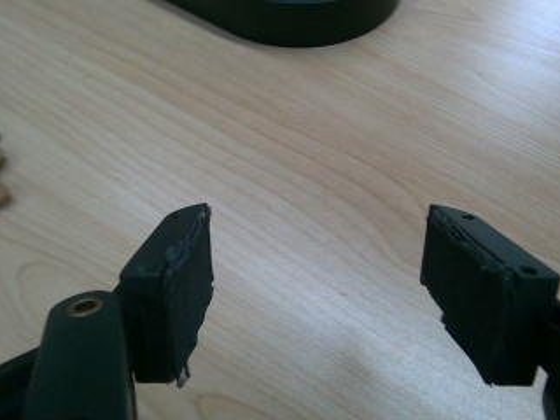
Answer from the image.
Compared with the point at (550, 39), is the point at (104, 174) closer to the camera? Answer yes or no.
Yes.
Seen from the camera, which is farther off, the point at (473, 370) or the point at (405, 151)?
The point at (405, 151).
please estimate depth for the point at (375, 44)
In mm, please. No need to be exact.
239 mm.
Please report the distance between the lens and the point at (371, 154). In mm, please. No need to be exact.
199 mm.
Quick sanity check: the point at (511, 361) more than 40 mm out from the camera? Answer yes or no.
Yes.
